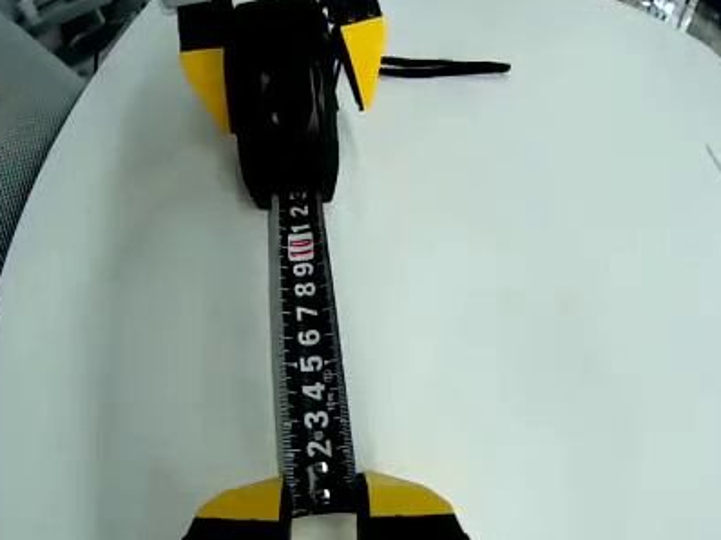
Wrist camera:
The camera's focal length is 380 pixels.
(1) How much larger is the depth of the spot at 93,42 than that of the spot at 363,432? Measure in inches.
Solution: It's 37.5 inches deeper.
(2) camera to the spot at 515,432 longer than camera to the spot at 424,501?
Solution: yes
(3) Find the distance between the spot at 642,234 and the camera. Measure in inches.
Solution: 7.0 inches.
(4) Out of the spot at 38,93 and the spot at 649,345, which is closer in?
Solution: The spot at 649,345, it seems.
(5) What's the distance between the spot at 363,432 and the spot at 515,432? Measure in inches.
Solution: That's roughly 2.3 inches.
